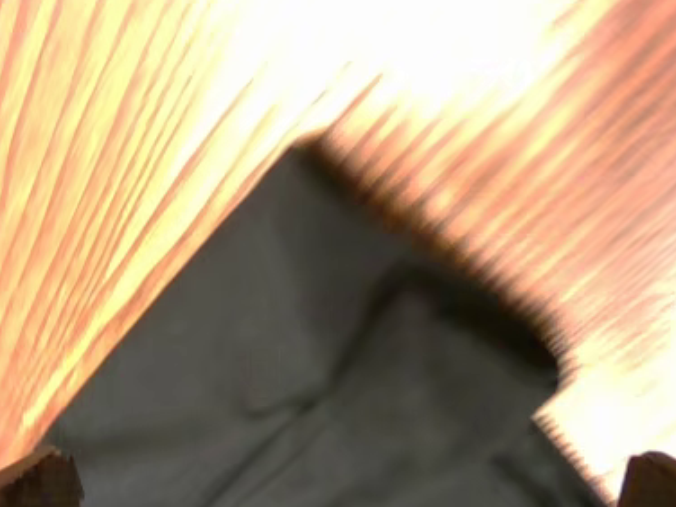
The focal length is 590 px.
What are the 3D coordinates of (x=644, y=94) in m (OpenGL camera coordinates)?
(0.073, 0.038, -0.137)

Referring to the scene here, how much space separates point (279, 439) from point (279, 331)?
0.04 m

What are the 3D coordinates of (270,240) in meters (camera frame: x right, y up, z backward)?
(-0.021, 0.004, -0.181)

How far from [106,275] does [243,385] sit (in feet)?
0.20

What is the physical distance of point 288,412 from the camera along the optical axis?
0.20 m

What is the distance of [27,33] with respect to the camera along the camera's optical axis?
180mm

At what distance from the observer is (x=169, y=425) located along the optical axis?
224 mm

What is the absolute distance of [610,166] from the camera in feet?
0.47

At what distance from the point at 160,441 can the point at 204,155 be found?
0.12 meters

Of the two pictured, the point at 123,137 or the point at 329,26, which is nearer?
the point at 329,26

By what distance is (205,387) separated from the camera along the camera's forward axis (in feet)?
0.69

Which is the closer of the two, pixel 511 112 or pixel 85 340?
pixel 511 112

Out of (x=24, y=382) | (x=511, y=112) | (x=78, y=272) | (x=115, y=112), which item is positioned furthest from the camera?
(x=24, y=382)

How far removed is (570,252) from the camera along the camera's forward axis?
6.13 inches

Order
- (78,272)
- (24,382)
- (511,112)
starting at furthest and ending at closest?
(24,382) → (78,272) → (511,112)

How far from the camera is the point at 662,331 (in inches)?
6.12

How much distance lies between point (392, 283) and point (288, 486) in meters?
0.10

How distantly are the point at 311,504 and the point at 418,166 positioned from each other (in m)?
0.14

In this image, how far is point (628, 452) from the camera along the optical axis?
6.75 inches

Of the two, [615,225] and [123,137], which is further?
[123,137]

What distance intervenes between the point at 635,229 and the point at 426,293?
2.30 inches

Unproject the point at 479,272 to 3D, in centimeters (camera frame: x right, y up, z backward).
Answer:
(4.0, -0.5, -16.5)

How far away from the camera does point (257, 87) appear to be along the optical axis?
0.540 feet
